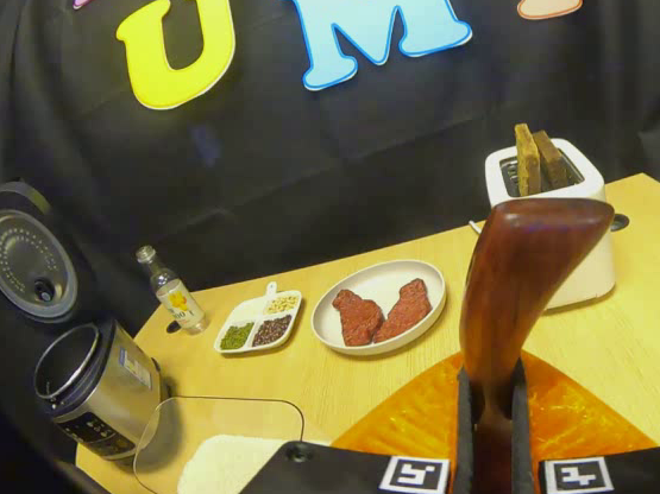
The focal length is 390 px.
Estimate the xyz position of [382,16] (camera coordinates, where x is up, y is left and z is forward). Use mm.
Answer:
(534, -62, 653)

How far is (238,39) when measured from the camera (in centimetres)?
71.4

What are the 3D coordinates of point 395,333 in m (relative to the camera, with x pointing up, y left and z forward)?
(-0.119, -0.073, 0.451)

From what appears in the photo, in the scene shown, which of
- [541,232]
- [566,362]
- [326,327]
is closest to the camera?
[541,232]

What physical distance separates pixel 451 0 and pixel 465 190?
1.596 ft

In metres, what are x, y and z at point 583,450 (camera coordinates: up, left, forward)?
(-0.062, -0.053, 0.067)

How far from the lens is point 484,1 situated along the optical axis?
603 millimetres

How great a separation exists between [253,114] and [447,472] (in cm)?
82.0

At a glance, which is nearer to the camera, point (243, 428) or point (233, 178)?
point (243, 428)

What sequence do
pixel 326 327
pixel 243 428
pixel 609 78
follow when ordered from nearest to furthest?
pixel 243 428
pixel 326 327
pixel 609 78

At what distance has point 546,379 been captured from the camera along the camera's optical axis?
0.103m

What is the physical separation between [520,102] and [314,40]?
1.571 feet

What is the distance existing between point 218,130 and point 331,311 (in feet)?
1.699

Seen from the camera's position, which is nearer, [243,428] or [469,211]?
[243,428]

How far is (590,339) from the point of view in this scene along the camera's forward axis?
302 mm

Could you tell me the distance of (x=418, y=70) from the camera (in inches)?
27.23

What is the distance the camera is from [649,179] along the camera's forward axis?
488 millimetres

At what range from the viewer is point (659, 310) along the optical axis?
0.272m

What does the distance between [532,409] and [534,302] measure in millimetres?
40

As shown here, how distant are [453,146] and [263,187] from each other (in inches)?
16.97

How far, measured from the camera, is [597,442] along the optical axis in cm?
6.8

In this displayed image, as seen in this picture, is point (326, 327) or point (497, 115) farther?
point (497, 115)

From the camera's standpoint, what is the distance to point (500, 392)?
0.340ft
